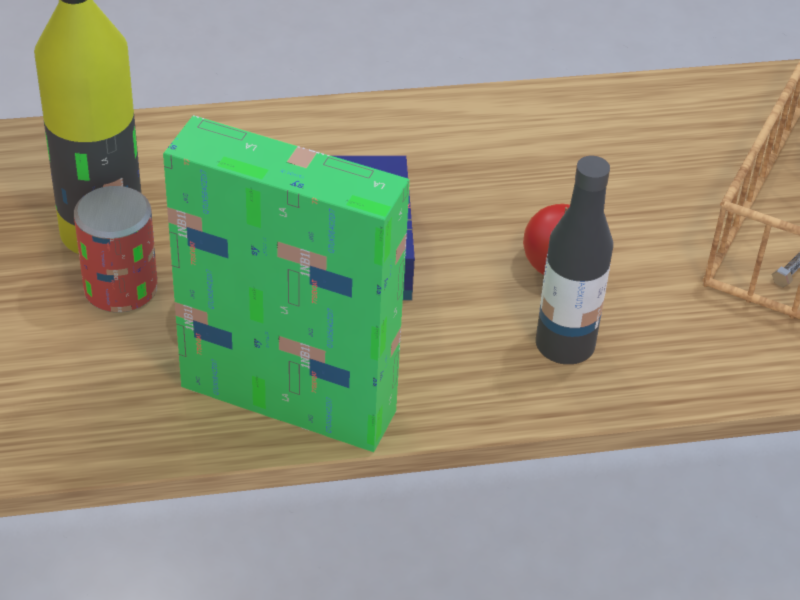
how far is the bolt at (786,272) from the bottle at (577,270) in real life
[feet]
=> 0.9 ft.
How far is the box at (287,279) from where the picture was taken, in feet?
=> 4.8 ft.
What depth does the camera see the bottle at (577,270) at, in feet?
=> 5.2 ft.
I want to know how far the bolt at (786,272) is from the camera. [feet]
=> 5.7 ft.
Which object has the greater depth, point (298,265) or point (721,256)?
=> Point (721,256).
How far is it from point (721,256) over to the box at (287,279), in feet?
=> 1.7 ft.
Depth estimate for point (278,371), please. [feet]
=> 5.1 ft.
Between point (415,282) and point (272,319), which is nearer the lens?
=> Point (272,319).
